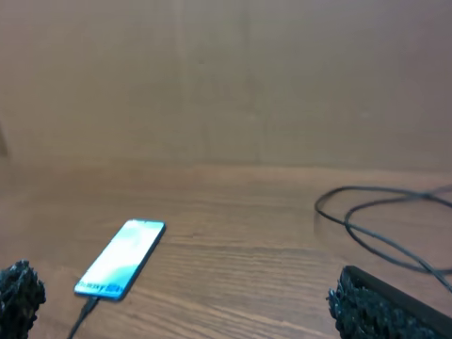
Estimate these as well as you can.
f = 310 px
If the gripper were to line up with the phone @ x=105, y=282, would it shift left or right?
Options: left | right
-> left
How far forward must the end effector still travel before its fingertips draw even with the phone?
Options: 63 mm | 121 mm | 233 mm | 33 mm
-> 233 mm
